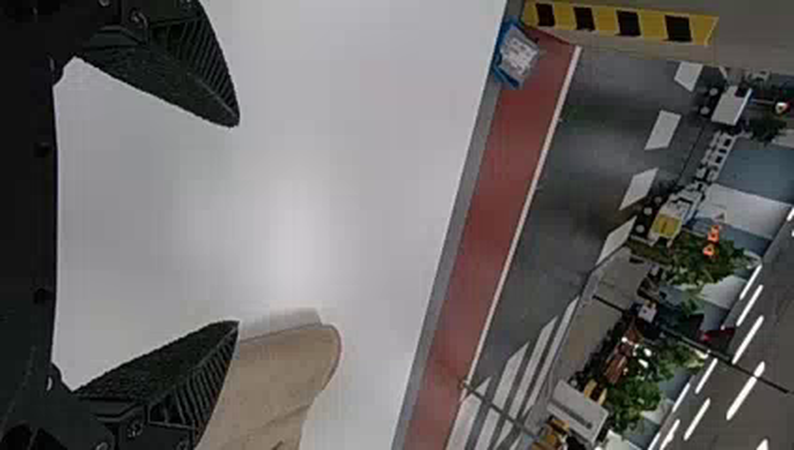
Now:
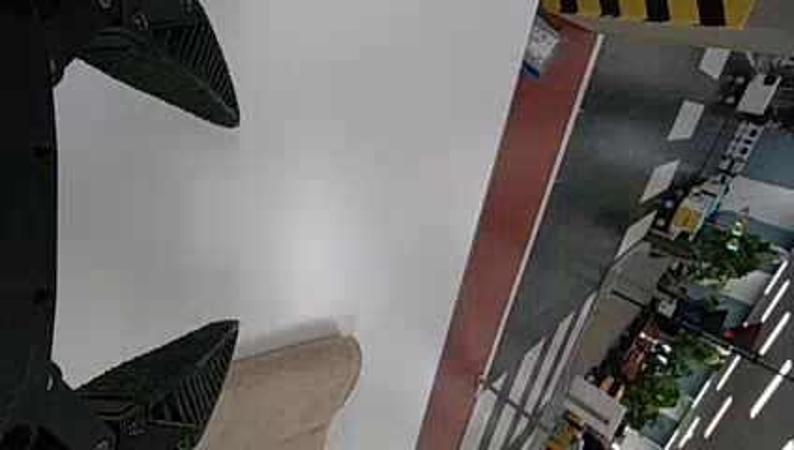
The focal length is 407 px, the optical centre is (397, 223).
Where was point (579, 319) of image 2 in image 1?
[562, 324]
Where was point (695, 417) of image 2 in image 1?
[675, 419]
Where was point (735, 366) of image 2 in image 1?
[712, 369]
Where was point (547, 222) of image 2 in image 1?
[529, 228]
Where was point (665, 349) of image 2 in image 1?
[646, 353]
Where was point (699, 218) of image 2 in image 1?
[677, 225]
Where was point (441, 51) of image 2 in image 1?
[408, 68]
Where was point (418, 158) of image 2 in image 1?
[389, 165]
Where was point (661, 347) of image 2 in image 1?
[642, 351]
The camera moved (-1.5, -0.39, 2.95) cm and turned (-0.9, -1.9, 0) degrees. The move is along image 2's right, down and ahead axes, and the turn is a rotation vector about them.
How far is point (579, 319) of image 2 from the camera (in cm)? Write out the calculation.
Match in image 1: (562, 324)
Lens distortion: small
Without the rotation = (562, 324) rotated by (0.9, 1.9, 0) degrees = (577, 319)
Disparity in x = 577 − 579 = -2 px, too small to triangulate
Depth ≈ 584.7 cm
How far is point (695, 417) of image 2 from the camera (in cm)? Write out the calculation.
Match in image 1: (675, 419)
Lens distortion: small
Without the rotation = (675, 419) rotated by (0.9, 1.9, 0) degrees = (693, 416)
Disparity in x = 693 − 695 = -2 px, too small to triangulate
Depth ≈ 911.1 cm
